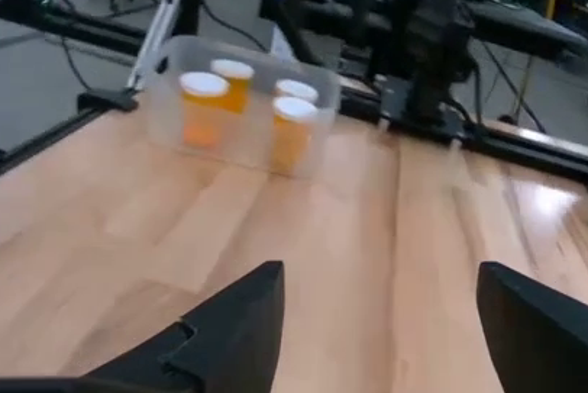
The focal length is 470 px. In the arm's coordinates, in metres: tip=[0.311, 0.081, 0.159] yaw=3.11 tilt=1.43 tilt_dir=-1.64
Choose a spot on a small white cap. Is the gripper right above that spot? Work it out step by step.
Small white cap: at (293, 109)
Where the gripper would land: below the image
Offset right in the image ≈ -0.039 m
Offset up in the image ≈ 0.362 m
Image right, in the arm's axes = (cos(yaw), sin(yaw)) = (cos(3.11), sin(3.11)) = (-1.000, 0.032)
Image up, in the arm's axes = (-sin(yaw), cos(yaw)) = (-0.032, -1.000)
Move = offset right × image right + offset up × image up = -0.039 × (-1.000, 0.032) + 0.362 × (-0.032, -1.000) = (0.027, -0.363) m
Target = tip + move = (0.311, 0.081) + (0.027, -0.363) = (0.338, -0.282) m
Length of the move = √(0.027² + (-0.363)²) = 0.364 m
Lined up (within 0.02 m)? 0.364 ≥ 0.02, so no
